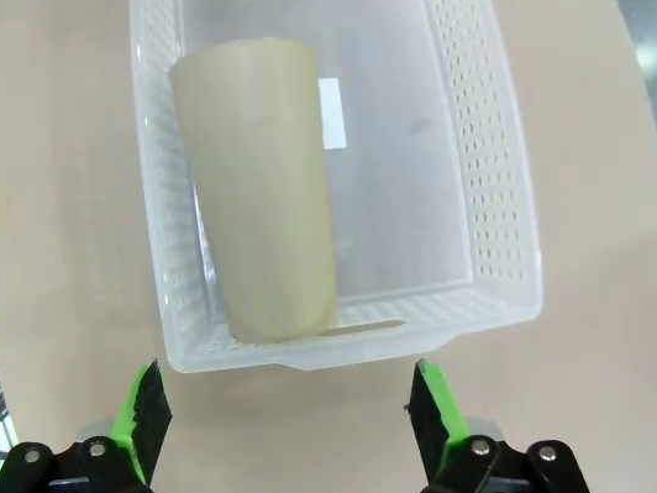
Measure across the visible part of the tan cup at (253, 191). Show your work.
Physical size ≈ 7.2 cm
Opposite edges: (197, 201), (326, 179)
Size in the image = √((326 − 197)² + (201 − 179)²) = 131 px
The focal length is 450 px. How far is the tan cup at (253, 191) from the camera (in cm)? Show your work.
Depth = focal length × physical size / size in the image = 450 × 7.2 / 131 = 24.7 cm
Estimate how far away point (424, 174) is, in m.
0.300
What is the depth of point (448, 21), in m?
0.274
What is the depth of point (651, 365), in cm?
30.7
